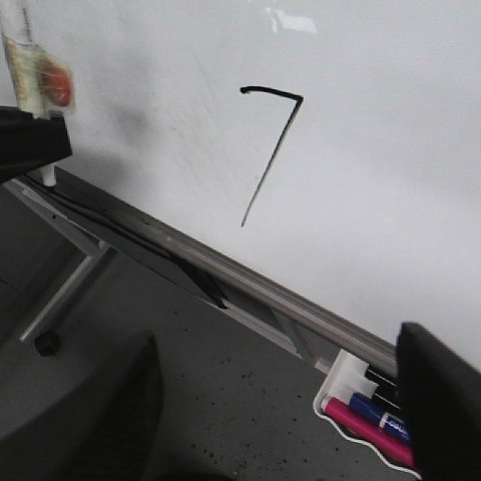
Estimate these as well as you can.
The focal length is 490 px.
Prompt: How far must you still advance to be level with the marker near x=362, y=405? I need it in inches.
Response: 10.0 in

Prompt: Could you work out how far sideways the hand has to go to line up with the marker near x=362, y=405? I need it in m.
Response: right: 0.080 m

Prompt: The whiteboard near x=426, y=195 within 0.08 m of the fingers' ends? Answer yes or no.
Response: no

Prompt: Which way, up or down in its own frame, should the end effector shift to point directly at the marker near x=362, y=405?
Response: down

